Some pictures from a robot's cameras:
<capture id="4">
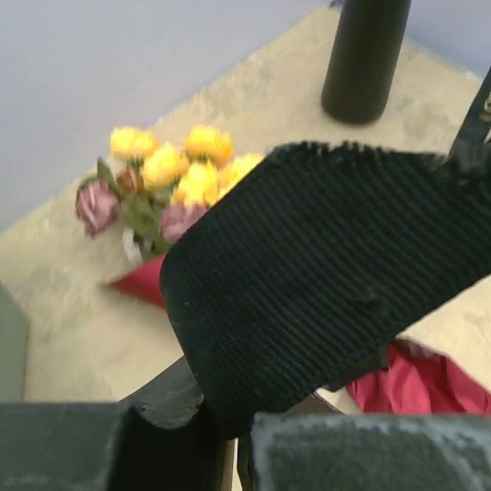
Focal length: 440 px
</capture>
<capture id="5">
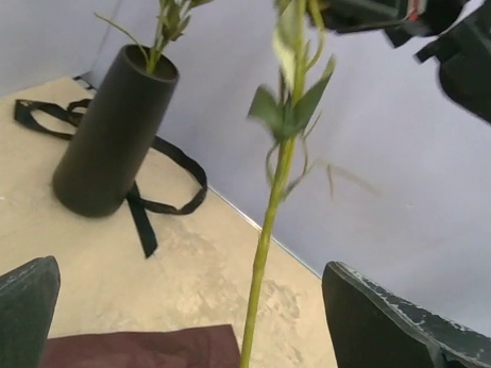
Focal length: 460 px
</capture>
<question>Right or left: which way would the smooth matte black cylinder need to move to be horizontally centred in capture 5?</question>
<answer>right</answer>
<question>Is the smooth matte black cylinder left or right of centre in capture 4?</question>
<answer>right</answer>
